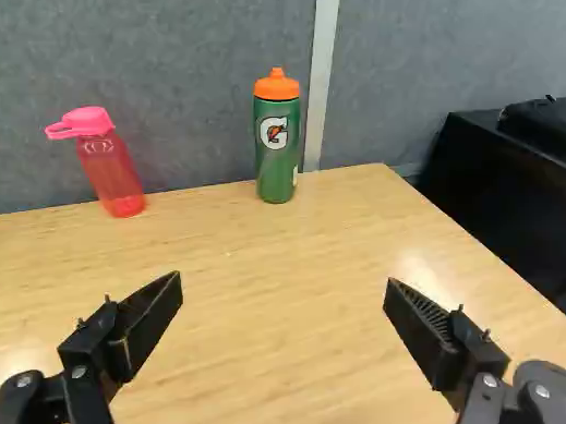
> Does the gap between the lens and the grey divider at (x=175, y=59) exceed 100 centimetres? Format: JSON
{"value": false}
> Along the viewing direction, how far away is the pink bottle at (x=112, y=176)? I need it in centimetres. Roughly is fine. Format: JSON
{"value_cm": 41}
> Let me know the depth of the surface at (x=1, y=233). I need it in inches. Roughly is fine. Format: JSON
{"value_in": 16}
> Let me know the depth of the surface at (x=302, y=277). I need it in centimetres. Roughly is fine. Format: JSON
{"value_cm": 36}
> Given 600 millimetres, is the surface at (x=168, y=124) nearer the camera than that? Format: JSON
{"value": true}
